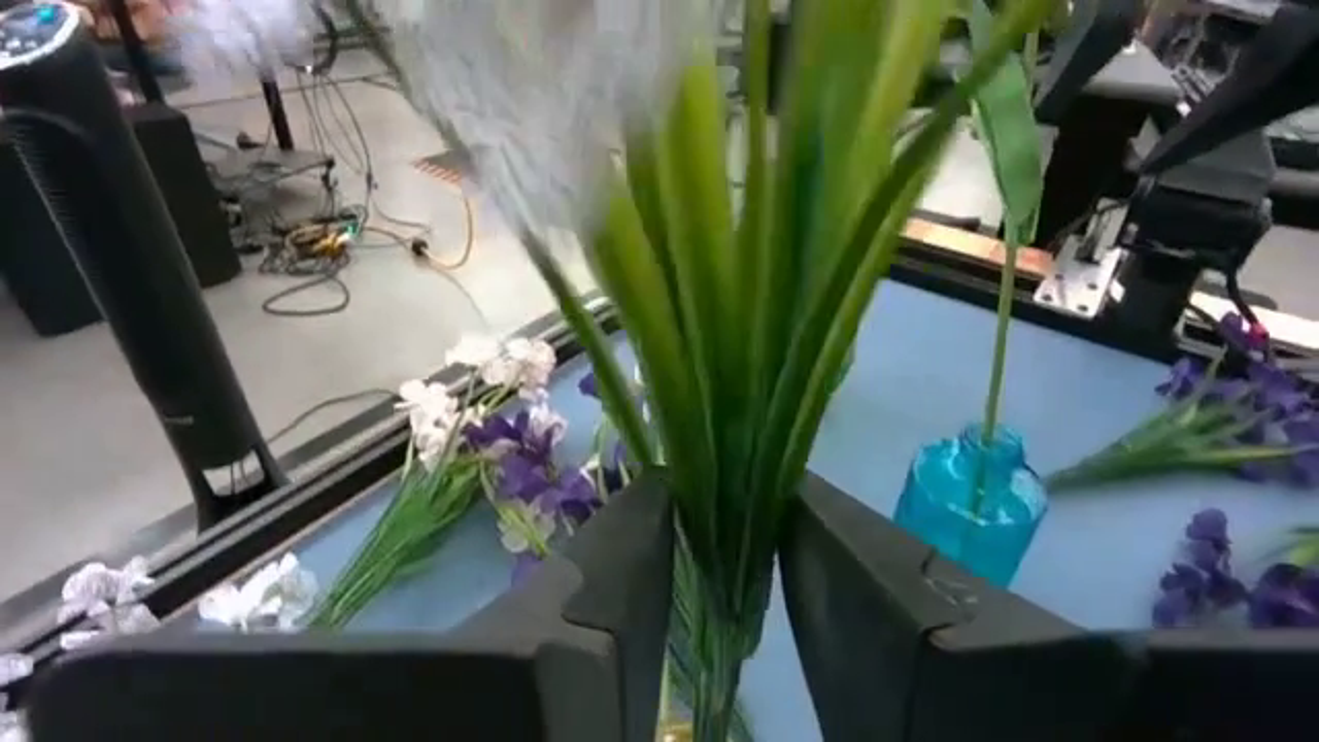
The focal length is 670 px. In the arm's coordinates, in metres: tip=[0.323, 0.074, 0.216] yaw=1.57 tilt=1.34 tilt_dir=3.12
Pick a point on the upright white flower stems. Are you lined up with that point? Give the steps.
Upright white flower stems: at (720, 413)
Going straight down, the gripper lands at: (727, 493)
Offset right in the picture ≈ -0.003 m
Offset up in the picture ≈ 0.000 m
Picture right, in the arm's axes = (cos(yaw), sin(yaw)) = (cos(1.57), sin(1.57)) = (0.001, 1.000)
Picture up, in the arm's axes = (-sin(yaw), cos(yaw)) = (-1.000, 0.001)
Move = offset right × picture right + offset up × picture up = -0.003 × (0.001, 1.000) + 0.000 × (-1.000, 0.001) = (0.000, -0.003) m
Target = tip + move = (0.323, 0.074) + (0.000, -0.003) = (0.323, 0.071) m
Distance to move = √(0.000² + (-0.003)²) = 0.003 m
Lined up (within 0.02 m)? 0.003 < 0.02, so yes
